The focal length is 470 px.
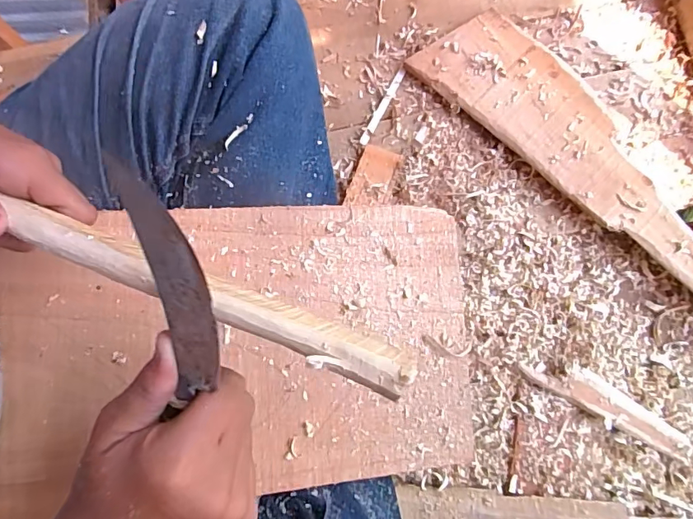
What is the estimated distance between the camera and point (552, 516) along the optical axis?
48.0 centimetres

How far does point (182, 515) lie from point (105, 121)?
25.7 centimetres

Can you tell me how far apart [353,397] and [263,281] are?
0.11 metres

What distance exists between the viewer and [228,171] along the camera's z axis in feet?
1.11

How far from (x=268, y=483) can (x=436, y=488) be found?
22.0cm

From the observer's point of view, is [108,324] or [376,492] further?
[376,492]

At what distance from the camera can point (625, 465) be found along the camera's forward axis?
0.50 m

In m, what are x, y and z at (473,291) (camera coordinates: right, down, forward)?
(0.141, 0.034, 0.532)

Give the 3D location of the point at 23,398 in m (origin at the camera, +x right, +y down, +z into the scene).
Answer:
(-0.207, 0.088, 0.305)

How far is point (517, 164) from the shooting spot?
54.7 centimetres

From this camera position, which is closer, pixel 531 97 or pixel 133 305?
pixel 133 305

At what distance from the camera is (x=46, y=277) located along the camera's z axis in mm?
311

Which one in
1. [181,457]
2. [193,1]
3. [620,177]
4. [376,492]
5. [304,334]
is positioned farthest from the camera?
[620,177]

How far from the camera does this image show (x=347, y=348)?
170 mm

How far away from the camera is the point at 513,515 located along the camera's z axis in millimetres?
479

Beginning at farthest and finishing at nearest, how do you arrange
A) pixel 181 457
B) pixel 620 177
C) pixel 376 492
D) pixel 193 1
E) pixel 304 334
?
1. pixel 620 177
2. pixel 376 492
3. pixel 193 1
4. pixel 181 457
5. pixel 304 334

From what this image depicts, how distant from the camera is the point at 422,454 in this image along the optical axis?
1.182ft

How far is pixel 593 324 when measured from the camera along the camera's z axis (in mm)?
522

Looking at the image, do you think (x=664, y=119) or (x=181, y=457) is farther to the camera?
(x=664, y=119)

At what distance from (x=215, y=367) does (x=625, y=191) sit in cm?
48.3

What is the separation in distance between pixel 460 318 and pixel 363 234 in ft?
0.33

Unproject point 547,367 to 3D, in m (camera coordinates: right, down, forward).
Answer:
(0.214, 0.114, 0.514)

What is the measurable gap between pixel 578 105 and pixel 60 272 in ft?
1.74
